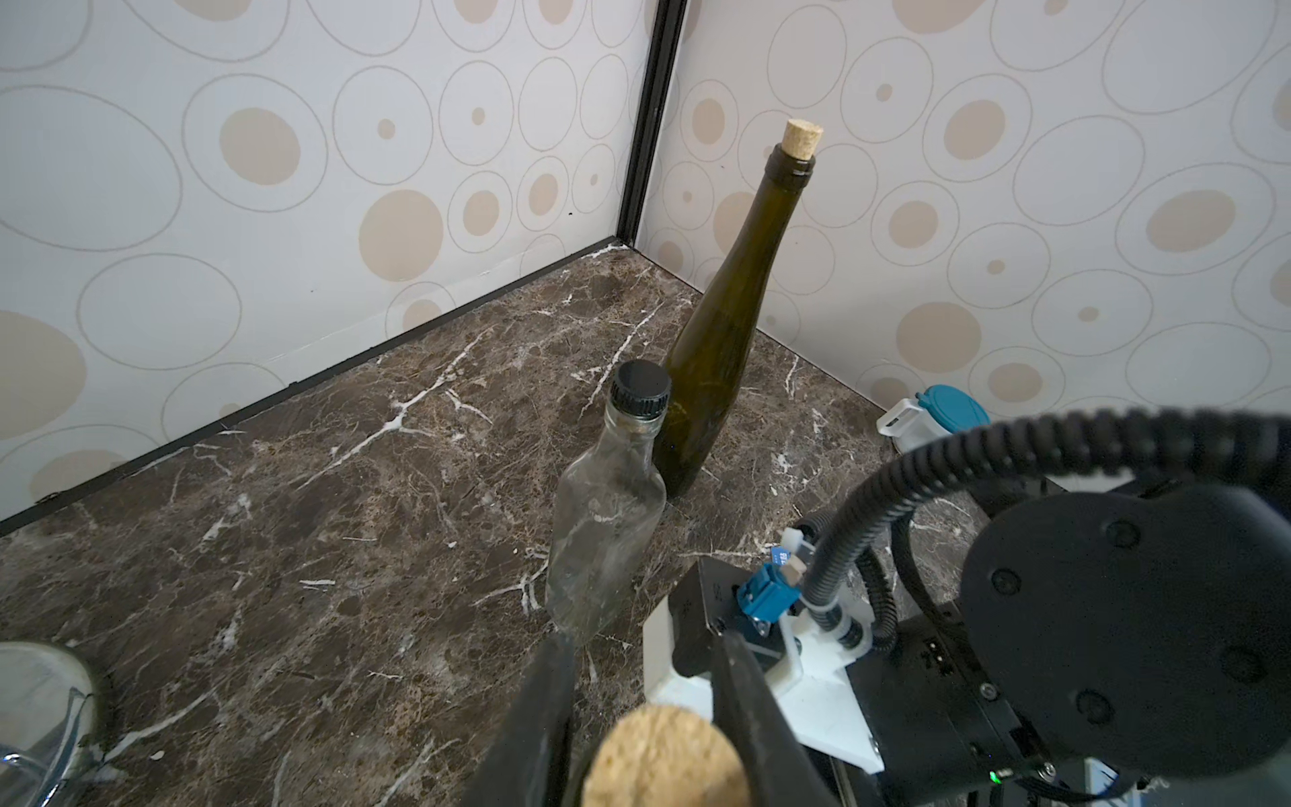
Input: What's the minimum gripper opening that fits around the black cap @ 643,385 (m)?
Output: around 0.03 m
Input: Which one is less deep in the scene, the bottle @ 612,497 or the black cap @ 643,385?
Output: the black cap
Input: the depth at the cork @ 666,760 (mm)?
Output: around 63 mm
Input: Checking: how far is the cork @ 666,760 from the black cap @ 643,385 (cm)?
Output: around 15 cm
